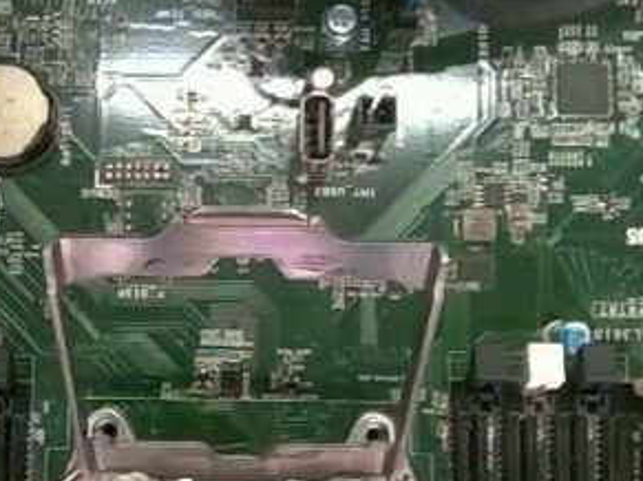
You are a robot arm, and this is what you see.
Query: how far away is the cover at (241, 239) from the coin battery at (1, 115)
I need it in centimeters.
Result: Around 7.7 centimeters
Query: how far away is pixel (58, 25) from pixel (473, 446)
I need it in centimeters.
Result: Around 12.5 centimeters
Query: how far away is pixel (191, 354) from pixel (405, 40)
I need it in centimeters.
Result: Around 8.1 centimeters
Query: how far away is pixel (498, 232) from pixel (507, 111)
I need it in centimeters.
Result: Around 2.6 centimeters
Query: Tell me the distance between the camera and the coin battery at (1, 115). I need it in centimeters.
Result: Around 17.8 centimeters
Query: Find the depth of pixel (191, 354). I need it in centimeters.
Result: Around 18.0 centimeters
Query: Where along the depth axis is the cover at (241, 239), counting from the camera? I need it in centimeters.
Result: Around 13.0 centimeters
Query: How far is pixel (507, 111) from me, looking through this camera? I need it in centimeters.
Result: Around 19.6 centimeters
